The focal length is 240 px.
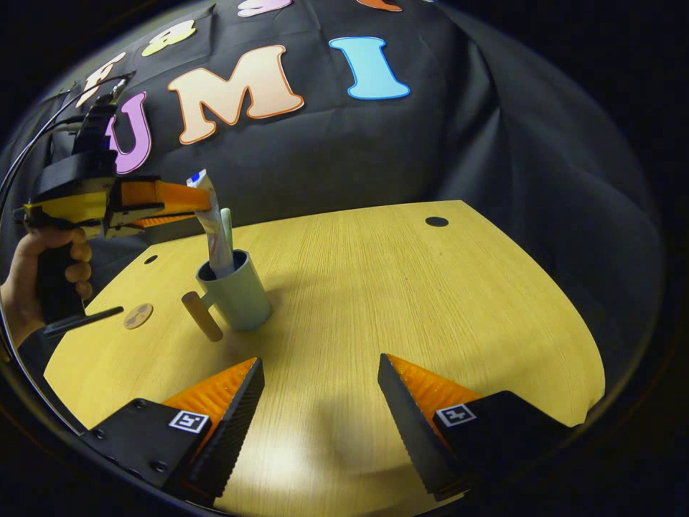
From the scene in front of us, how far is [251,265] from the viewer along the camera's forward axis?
28.0 centimetres

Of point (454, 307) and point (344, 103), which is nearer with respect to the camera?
point (454, 307)

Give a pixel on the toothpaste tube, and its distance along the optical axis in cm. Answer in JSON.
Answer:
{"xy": [212, 225], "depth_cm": 22.5}

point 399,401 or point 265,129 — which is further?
point 265,129

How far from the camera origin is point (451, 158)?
1.787 ft

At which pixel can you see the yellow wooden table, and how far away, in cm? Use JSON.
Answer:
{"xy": [404, 302], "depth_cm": 31.1}

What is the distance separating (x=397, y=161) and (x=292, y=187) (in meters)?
0.29

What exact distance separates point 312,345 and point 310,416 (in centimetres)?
10.4

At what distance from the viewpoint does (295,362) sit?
24.4 centimetres

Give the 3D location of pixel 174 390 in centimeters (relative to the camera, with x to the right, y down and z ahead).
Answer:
(-21.8, 19.8, 19.0)

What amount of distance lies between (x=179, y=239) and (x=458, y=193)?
0.95 meters

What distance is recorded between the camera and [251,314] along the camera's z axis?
0.29 m

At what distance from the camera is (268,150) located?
511mm

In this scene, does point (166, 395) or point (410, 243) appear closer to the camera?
point (166, 395)

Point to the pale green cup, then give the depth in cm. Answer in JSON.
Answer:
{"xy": [242, 298], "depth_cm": 27.1}

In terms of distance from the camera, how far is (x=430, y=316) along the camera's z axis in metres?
0.28

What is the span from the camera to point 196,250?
56.8cm

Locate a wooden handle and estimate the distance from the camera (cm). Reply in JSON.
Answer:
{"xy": [202, 317], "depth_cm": 23.1}

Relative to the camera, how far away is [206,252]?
1.808ft

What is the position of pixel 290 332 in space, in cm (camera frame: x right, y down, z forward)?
(-7.1, 11.3, 28.7)

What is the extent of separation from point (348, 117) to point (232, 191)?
39.3cm

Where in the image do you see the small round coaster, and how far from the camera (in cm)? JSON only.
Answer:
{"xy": [138, 315], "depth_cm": 32.0}
